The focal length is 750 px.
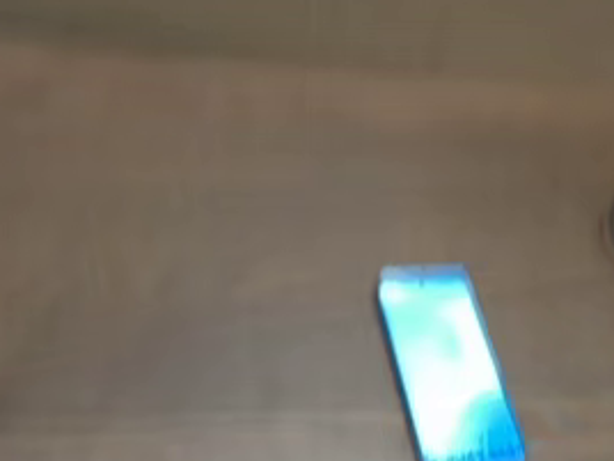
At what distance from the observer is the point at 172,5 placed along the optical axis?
2.242 feet

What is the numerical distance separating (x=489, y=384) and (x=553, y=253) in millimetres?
159

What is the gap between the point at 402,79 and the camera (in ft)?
2.434

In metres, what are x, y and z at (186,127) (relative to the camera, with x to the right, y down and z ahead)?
(-0.099, -0.086, 0.647)

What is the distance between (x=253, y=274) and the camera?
558 millimetres

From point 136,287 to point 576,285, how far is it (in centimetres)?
34.8

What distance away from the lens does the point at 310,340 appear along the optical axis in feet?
1.729

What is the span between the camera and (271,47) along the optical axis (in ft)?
2.380

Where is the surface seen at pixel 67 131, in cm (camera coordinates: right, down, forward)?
(-18.9, -7.8, 62.1)

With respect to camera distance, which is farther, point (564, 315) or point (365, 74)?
point (365, 74)

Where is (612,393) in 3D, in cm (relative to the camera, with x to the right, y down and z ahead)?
(23.1, 12.2, 53.5)

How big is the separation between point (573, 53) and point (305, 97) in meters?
0.294

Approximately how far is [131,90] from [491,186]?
0.325m

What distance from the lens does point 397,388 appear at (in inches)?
20.14

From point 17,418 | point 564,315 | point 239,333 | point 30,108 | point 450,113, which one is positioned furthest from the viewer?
point 450,113

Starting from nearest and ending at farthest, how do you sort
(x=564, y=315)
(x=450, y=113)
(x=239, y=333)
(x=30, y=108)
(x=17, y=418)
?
(x=17, y=418)
(x=239, y=333)
(x=564, y=315)
(x=30, y=108)
(x=450, y=113)

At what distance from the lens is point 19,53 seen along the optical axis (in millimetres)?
672

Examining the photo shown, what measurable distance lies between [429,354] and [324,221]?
0.143 metres

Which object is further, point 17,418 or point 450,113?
point 450,113

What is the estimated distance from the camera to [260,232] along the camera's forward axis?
584 millimetres

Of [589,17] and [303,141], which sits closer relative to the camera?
[303,141]

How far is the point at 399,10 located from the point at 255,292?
324 millimetres

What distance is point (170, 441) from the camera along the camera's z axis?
1.524 feet
